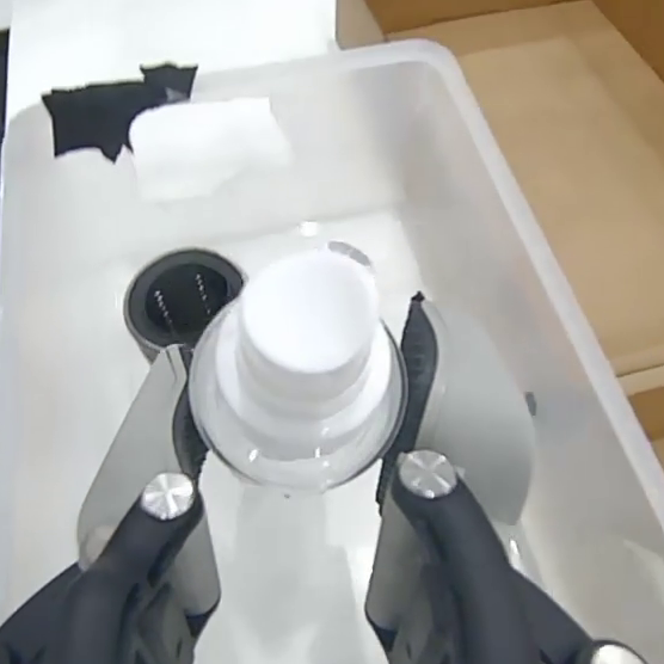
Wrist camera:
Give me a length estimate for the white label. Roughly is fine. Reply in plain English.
In the real world, the longest dimension of the white label is about 0.07 metres.
